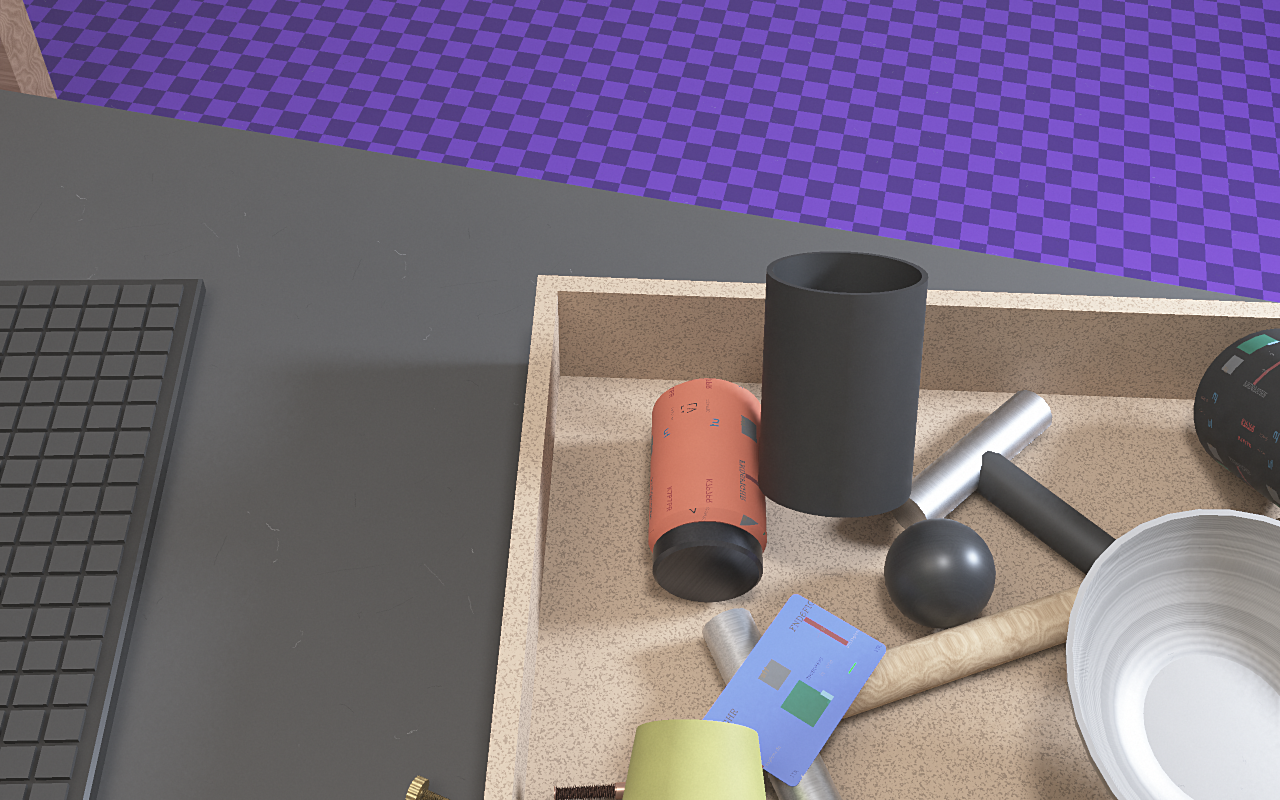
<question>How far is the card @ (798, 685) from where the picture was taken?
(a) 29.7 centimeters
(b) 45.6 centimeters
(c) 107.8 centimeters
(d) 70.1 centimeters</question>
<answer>d</answer>
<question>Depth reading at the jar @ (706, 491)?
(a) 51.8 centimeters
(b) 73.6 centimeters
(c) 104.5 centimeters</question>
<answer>b</answer>
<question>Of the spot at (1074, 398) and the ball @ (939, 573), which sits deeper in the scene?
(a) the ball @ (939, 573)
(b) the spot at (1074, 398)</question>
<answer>b</answer>
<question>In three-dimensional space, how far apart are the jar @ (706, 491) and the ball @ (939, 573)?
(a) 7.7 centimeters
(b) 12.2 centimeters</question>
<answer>b</answer>
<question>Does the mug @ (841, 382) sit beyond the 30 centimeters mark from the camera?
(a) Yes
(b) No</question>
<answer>a</answer>
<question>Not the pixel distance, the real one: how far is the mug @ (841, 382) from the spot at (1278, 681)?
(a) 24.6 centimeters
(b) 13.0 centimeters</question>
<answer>a</answer>
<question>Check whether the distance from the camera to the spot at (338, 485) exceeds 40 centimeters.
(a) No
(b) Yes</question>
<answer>b</answer>
